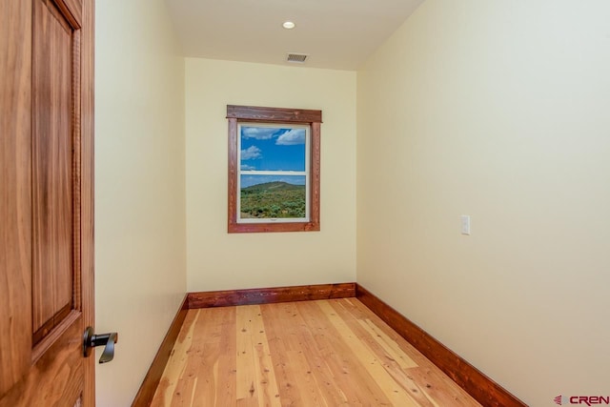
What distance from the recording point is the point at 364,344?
2.65m

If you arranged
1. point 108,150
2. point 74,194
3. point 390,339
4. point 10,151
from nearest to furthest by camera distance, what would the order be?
point 10,151
point 74,194
point 108,150
point 390,339

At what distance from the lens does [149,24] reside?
1992 mm

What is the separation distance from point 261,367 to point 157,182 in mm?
1537

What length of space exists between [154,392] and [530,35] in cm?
299

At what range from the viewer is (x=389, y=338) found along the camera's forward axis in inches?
109

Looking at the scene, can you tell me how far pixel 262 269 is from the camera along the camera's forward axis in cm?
364

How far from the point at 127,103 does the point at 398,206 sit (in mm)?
2274

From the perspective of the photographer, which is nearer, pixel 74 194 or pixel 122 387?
pixel 74 194

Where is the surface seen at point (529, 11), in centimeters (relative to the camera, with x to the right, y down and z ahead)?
(116, -99, 161)

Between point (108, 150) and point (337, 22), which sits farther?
point (337, 22)

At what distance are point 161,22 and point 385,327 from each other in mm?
3221

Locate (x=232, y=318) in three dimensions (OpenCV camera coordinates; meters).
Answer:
(-0.75, 1.19, 3.20)

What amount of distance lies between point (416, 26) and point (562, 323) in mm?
2346

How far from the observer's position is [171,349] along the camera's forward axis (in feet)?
8.14

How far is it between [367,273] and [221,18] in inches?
116

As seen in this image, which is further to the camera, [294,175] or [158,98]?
[294,175]

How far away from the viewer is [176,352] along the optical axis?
2.50 metres

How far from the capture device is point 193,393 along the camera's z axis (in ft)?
6.55

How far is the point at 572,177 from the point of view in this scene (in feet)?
4.66

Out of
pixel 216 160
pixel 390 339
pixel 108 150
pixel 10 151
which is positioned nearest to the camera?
pixel 10 151

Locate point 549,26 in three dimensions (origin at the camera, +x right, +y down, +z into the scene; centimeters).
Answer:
(119, -87, 152)

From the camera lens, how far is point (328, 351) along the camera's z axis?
99.9 inches
